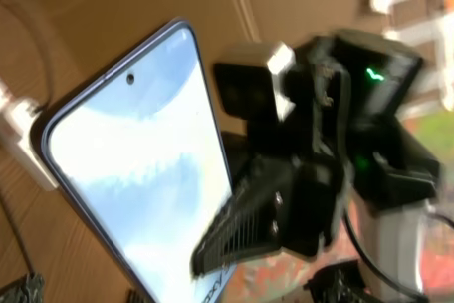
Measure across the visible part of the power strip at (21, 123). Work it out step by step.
Physical size ≈ 6.9 cm
Opposite edges: (1, 142), (35, 111)
Apparent size = √((35 - 1)² + (142 - 111)²) = 46 px
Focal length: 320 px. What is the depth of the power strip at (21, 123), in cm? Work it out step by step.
Depth = focal length · physical size / apparent size = 320 · 6.9 / 46 = 48.0 cm
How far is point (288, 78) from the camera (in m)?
0.175
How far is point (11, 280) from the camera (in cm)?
43.2
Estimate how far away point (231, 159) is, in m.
0.205
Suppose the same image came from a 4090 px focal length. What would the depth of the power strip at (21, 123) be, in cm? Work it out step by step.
Depth = focal length · physical size / apparent size = 4090 · 6.9 / 46 = 613.5 cm
